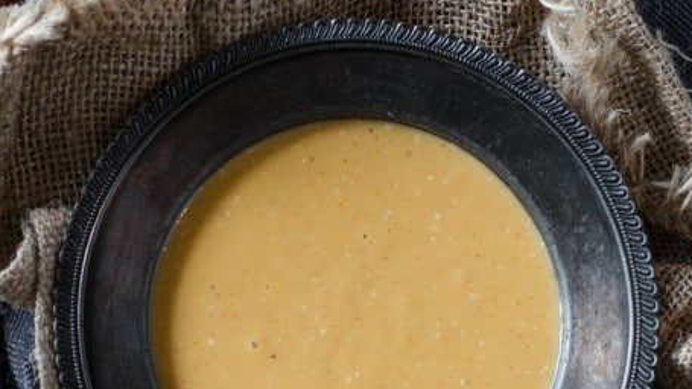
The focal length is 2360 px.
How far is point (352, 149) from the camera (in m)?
0.619
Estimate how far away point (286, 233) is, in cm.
61.4
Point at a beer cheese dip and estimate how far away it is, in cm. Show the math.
Location: (356, 321)
Opposite edges: (157, 277), (552, 366)
Span in pixels = sqrt((552 - 157)^2 + (366 - 277)^2) = 405 px
True span ≈ 10.6 cm
Distance from the camera = focal length * true span / span in pixels = 2360 * 10.6 / 405 = 61.8 cm
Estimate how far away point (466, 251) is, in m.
0.615
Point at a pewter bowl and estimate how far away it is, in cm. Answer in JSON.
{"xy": [453, 114], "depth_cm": 61.8}
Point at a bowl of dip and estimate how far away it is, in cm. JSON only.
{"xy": [355, 321], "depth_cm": 61.4}
